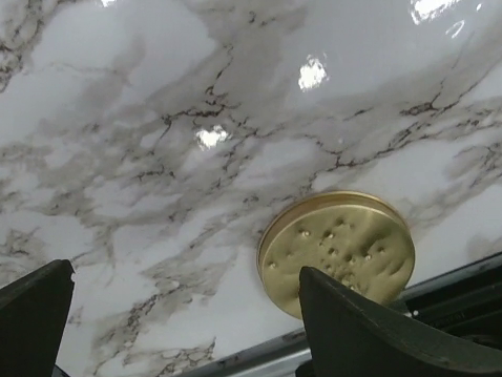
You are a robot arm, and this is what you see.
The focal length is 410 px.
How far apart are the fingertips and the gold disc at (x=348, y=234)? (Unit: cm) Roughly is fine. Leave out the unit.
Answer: 10
